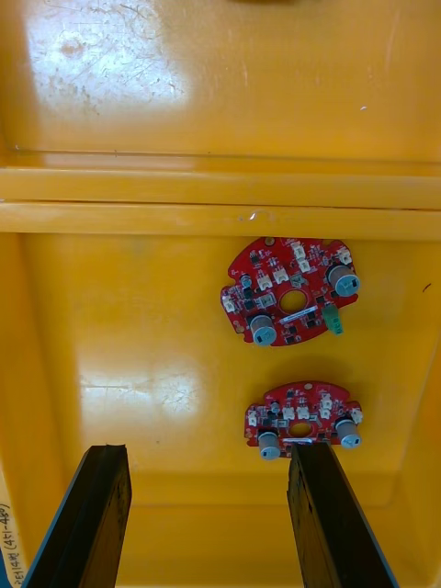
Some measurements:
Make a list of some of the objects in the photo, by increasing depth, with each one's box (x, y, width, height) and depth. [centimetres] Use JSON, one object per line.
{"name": "yellow plastic bin", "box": [0, 0, 441, 588], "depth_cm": 22.1}
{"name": "red circuit board", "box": [220, 237, 137, 109], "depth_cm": 23.6}
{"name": "red circuit board", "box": [244, 381, 119, 76], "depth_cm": 27.5}

